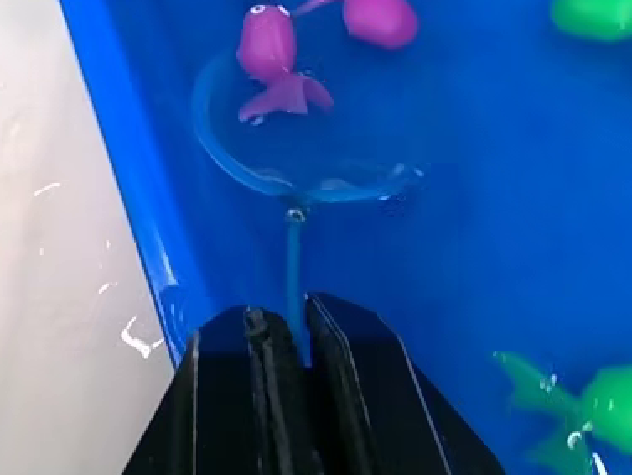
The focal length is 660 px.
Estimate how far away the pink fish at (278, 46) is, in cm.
18.9
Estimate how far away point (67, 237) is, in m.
0.24
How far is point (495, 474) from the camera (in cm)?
6.2
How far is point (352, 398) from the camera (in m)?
0.07
